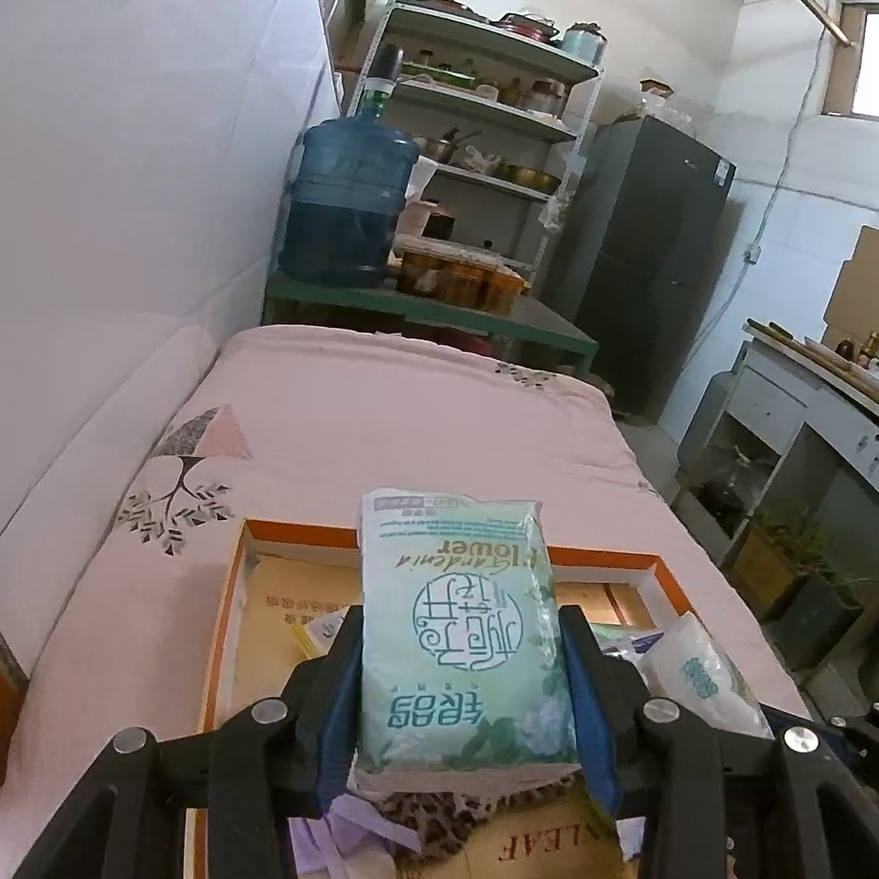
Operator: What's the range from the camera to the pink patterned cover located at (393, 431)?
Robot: Approximately 46.8 cm.
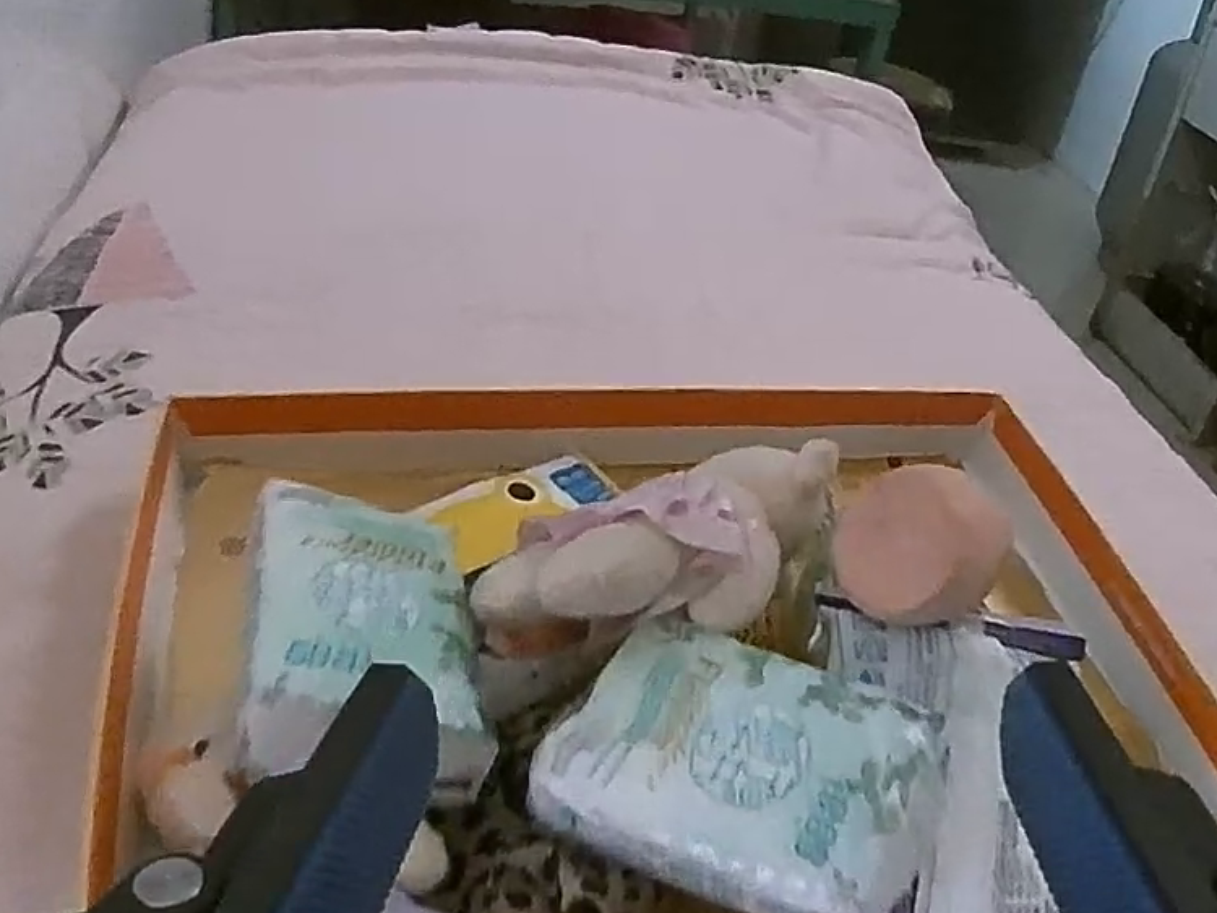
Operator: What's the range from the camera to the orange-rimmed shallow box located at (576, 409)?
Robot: Approximately 32.2 cm.
